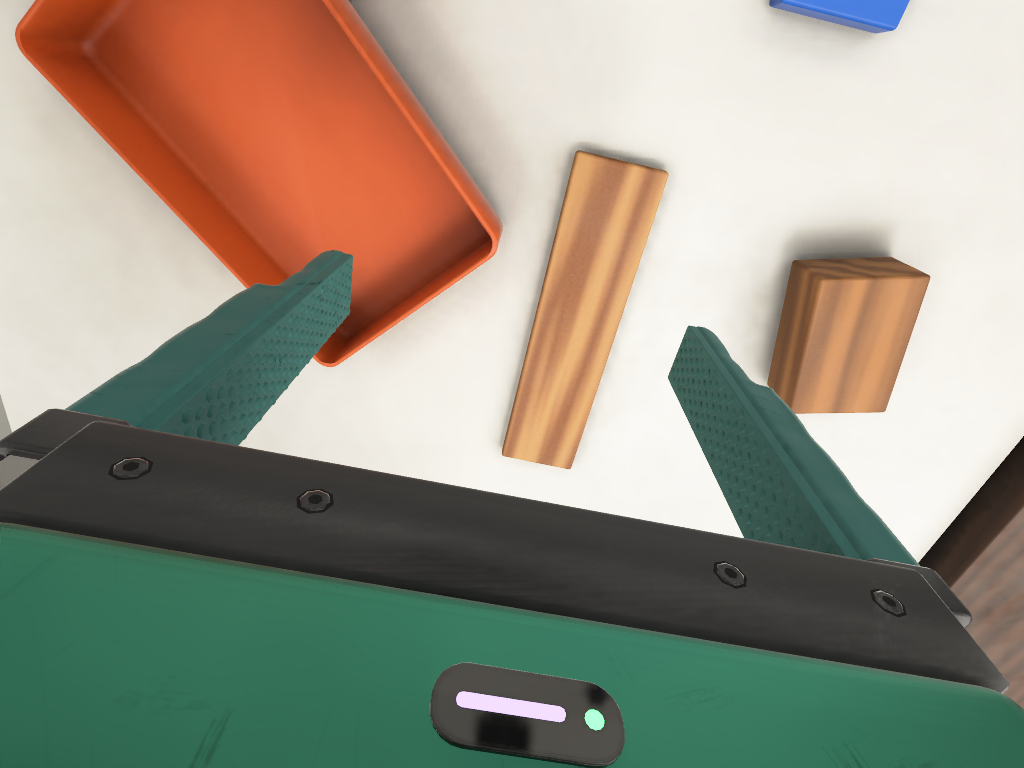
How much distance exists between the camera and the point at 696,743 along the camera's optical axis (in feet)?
0.173

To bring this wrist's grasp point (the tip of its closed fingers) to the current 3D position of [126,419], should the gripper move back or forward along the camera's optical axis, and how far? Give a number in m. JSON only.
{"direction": "back", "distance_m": 0.114}

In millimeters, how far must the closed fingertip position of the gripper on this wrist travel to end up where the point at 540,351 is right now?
156

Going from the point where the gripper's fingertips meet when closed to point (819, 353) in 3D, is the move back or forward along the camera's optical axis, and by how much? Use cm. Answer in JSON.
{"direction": "forward", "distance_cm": 11.3}

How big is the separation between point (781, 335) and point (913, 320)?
6.9 cm

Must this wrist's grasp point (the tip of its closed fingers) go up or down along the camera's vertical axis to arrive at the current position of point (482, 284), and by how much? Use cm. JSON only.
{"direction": "up", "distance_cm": 4.0}

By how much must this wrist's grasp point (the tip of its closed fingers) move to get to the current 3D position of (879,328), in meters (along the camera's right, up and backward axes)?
(0.212, 0.007, -0.103)

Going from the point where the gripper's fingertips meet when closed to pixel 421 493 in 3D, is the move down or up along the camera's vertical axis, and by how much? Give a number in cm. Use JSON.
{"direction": "down", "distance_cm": 4.1}

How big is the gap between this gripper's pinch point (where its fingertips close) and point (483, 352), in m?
0.170

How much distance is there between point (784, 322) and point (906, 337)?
65 mm

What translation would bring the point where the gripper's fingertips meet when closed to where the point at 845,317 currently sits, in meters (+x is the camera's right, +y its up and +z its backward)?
(0.191, 0.013, -0.101)

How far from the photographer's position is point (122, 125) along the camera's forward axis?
11.42 inches

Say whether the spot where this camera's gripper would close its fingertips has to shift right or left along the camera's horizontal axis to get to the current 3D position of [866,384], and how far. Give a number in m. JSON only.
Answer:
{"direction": "right", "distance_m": 0.216}

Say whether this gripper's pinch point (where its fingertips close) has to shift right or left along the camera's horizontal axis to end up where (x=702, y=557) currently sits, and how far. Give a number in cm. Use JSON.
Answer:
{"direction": "right", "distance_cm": 2.5}

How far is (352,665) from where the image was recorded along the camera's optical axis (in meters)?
0.052

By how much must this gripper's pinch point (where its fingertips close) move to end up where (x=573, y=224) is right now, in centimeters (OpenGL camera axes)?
(3.5, 7.1, -11.3)

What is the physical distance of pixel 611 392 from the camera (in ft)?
1.264

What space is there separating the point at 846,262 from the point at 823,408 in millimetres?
91

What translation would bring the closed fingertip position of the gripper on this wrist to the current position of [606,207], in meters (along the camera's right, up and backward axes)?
(0.054, 0.079, -0.107)

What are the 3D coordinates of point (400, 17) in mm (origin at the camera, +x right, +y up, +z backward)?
(-59, 195, -282)
